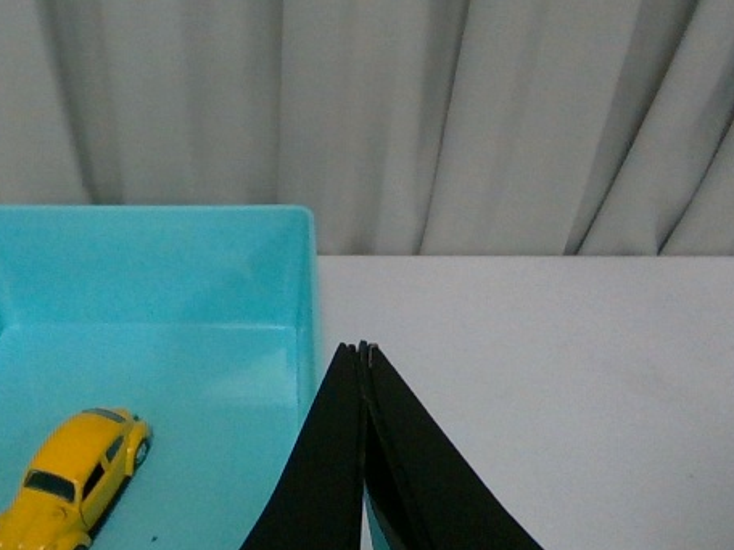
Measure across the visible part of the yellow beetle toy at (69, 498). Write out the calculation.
True size ~ 4.7 cm
Edge pixels: (26, 470), (102, 519)
Apparent size = sqrt((102 - 26)**2 + (519 - 470)**2) = 90 px
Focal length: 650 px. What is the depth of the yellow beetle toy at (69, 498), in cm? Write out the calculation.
Distance from the camera = focal length * true size / apparent size = 650 * 4.7 / 90 = 33.9 cm
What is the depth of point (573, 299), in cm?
53.2
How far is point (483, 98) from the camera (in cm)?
47.5
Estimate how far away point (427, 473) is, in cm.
7.1
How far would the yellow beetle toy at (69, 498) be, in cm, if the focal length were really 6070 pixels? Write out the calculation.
Distance from the camera = focal length * true size / apparent size = 6070 * 4.7 / 90 = 317.0 cm
